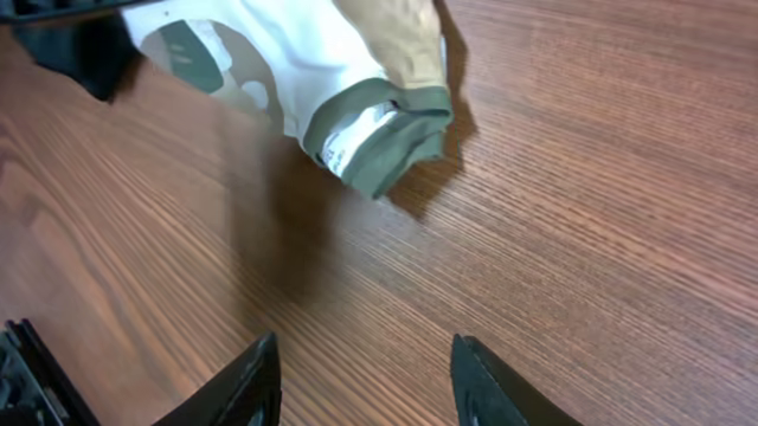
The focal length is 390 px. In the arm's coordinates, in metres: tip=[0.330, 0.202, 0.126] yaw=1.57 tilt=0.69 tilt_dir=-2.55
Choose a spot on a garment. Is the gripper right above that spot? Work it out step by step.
Garment: pixel (327, 64)
Going straight down, the gripper lands at: (478, 300)
Gap right in the picture ≈ -0.059 m
Gap up in the picture ≈ 0.121 m
Picture right, in the arm's axes = (cos(yaw), sin(yaw)) = (cos(1.57), sin(1.57)) = (0.001, 1.000)
Picture up, in the arm's axes = (-sin(yaw), cos(yaw)) = (-1.000, 0.001)
Move = gap right × picture right + gap up × picture up = -0.059 × (0.001, 1.000) + 0.121 × (-1.000, 0.001) = (-0.121, -0.059) m
New position = tip + move = (0.330, 0.202) + (-0.121, -0.059) = (0.209, 0.143) m
Distance to move = √((-0.121)² + (-0.059)²) = 0.135 m
Lined up (within 0.02 m)? 0.135 ≥ 0.02, so no
